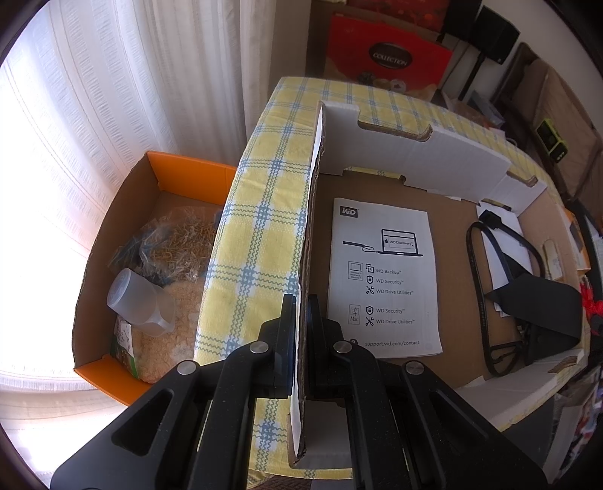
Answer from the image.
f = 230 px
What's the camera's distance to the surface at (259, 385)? 0.066 m
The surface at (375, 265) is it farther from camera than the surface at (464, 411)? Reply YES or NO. YES
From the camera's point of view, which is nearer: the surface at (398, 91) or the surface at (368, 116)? The surface at (368, 116)
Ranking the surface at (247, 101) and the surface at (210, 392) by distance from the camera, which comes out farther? The surface at (247, 101)
